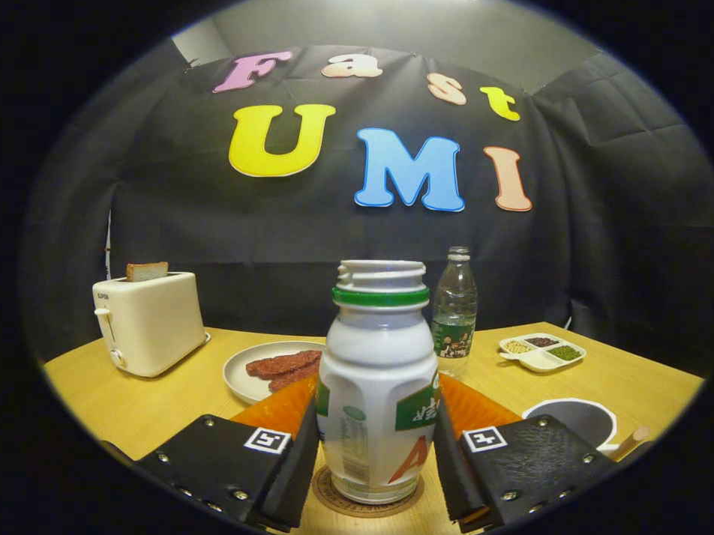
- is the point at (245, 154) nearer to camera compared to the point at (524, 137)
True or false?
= True
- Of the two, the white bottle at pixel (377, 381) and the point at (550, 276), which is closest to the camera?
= white bottle at pixel (377, 381)
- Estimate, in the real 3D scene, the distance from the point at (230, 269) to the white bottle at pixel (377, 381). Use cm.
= 61.7
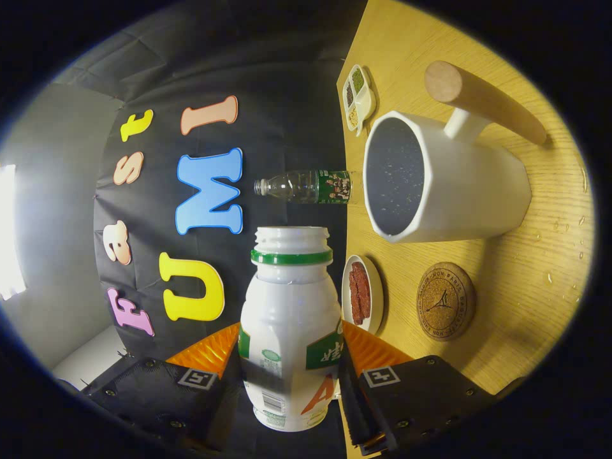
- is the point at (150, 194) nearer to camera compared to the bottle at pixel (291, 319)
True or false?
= False
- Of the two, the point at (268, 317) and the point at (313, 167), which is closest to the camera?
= point at (268, 317)
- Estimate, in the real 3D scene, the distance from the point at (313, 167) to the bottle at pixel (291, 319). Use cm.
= 70.0
